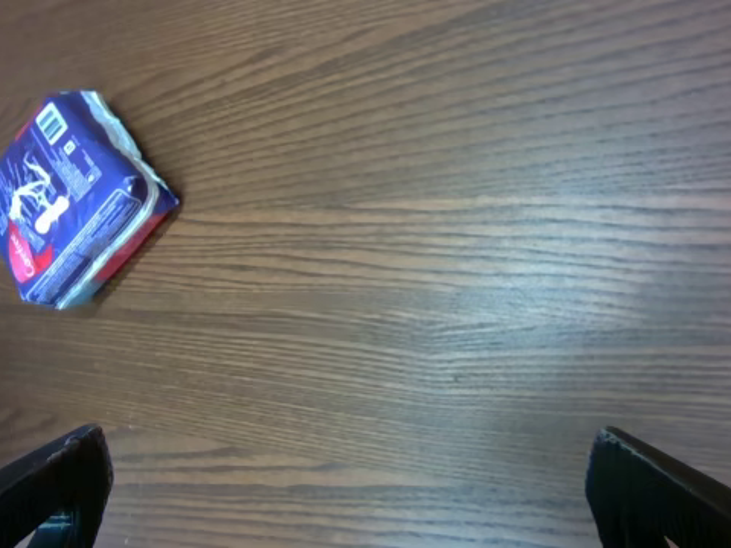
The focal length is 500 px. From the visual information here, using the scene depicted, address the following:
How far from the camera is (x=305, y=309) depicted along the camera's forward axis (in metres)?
0.325

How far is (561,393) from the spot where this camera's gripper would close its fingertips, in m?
0.204

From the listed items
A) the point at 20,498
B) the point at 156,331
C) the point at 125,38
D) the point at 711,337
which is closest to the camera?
the point at 20,498

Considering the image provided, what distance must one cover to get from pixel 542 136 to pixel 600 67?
0.153 feet

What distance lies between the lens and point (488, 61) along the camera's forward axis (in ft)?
0.975

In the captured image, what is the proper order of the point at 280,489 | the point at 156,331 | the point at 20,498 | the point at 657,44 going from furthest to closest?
the point at 156,331
the point at 280,489
the point at 657,44
the point at 20,498

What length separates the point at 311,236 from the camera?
12.93 inches

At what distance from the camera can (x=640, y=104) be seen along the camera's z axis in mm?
266

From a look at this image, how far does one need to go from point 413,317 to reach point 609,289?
107 mm

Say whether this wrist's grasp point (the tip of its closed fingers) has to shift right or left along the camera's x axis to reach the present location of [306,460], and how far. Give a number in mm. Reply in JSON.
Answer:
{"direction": "left", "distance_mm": 34}

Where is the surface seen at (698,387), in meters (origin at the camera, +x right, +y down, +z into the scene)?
(0.162, 0.055, 0.245)

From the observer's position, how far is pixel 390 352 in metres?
0.302

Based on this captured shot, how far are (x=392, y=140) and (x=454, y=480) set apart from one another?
207mm

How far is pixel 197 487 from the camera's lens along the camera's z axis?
342 millimetres

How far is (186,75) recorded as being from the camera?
1.252ft

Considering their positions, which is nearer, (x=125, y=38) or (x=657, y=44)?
(x=657, y=44)

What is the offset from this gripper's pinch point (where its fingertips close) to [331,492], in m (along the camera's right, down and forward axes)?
(-0.018, 0.102, 0.212)

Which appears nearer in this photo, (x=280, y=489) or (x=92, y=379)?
(x=280, y=489)

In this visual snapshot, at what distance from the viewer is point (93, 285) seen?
0.368m

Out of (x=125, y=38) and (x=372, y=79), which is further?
(x=125, y=38)

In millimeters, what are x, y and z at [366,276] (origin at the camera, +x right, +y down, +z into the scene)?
(0, 1, 312)

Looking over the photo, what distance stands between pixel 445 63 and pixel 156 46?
9.70 inches

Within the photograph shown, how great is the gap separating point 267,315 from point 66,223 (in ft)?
0.509

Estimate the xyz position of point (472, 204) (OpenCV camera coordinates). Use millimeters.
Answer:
(63, -41, 292)

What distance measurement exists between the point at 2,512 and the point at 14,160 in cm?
38.2

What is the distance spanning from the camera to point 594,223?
26.8cm

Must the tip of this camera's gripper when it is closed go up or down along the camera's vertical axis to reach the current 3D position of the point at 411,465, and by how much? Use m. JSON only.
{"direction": "down", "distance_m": 0.078}
